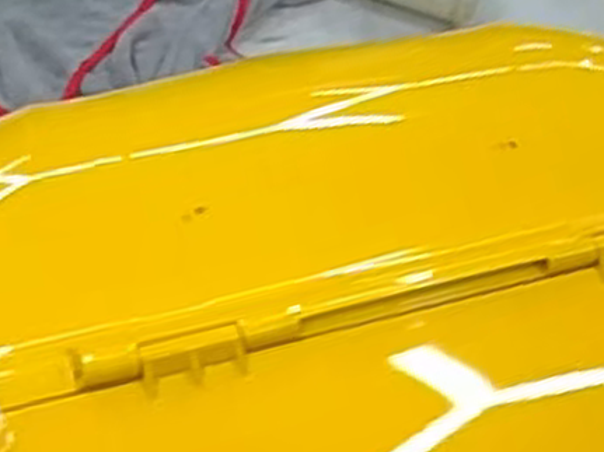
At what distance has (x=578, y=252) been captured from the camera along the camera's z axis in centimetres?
39.1

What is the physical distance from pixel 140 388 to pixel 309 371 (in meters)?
0.056

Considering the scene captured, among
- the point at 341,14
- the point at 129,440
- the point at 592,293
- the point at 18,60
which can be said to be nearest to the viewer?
the point at 129,440

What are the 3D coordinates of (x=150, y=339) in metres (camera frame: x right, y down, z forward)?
(-0.049, 0.037, 0.351)

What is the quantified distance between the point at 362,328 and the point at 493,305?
0.050m

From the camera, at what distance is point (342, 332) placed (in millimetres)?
364

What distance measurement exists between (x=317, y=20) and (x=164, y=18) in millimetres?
149

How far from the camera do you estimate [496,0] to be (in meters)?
1.098

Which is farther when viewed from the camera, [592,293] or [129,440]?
[592,293]

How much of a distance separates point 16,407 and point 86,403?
2.2cm

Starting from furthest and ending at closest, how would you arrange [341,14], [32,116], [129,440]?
[341,14], [32,116], [129,440]

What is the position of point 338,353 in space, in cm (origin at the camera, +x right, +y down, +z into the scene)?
(1.2, 4.3, 36.3)

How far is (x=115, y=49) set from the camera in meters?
0.972

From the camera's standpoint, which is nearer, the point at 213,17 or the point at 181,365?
the point at 181,365

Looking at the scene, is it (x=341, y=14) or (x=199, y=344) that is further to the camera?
(x=341, y=14)

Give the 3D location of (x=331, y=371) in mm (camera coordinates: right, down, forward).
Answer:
(10, 49, 361)

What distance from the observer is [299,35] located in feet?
3.356

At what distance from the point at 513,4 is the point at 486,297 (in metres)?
0.771

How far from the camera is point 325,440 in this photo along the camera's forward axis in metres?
0.358

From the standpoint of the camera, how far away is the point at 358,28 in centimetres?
104.0

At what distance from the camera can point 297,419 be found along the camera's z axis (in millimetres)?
358

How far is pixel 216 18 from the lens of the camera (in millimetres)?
999
